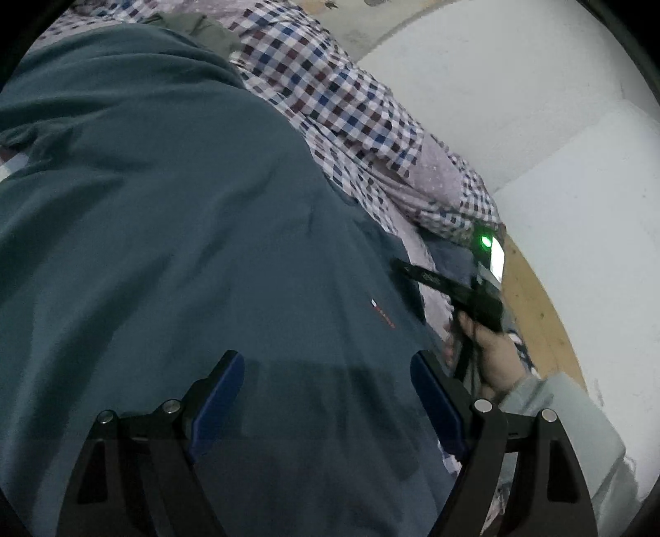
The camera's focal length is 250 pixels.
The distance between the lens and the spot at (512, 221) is 106.9 cm.
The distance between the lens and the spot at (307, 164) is 23.8 cm.
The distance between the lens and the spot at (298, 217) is 20.8 cm.
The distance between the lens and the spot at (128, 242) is 10.5 cm.
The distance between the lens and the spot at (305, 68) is 43.6 cm.
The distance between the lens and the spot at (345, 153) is 61.9 cm.
